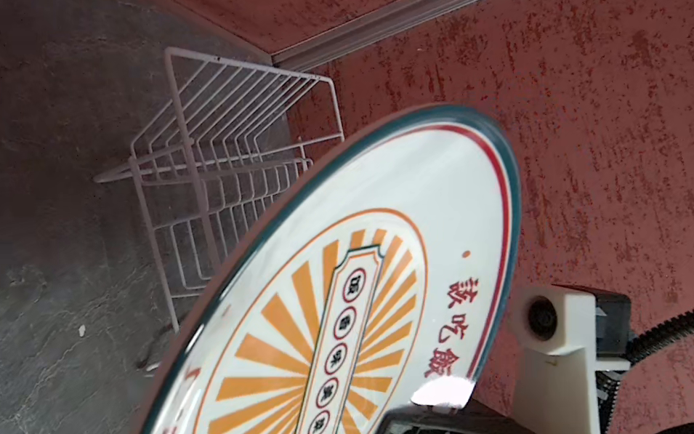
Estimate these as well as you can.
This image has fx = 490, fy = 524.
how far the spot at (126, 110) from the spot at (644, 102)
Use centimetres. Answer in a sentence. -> Measured point to point, the spot at (126, 110) and the spot at (644, 102) are 61.4 centimeters apart.
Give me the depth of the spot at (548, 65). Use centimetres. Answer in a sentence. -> The camera is separated from the spot at (548, 65) by 72.2 centimeters.
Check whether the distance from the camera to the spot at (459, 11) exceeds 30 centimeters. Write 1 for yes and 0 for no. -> 1
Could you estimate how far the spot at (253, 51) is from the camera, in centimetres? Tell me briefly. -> The spot at (253, 51) is at a depth of 71.3 centimeters.
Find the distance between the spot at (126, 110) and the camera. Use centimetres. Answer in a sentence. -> The z-distance from the camera to the spot at (126, 110) is 40.8 centimeters.
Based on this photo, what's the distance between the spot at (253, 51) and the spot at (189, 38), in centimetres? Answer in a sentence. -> distance from the spot at (253, 51) to the spot at (189, 38) is roughly 19.6 centimeters
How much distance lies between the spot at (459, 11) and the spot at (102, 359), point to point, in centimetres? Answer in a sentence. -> The Euclidean distance from the spot at (459, 11) to the spot at (102, 359) measures 64.6 centimeters.
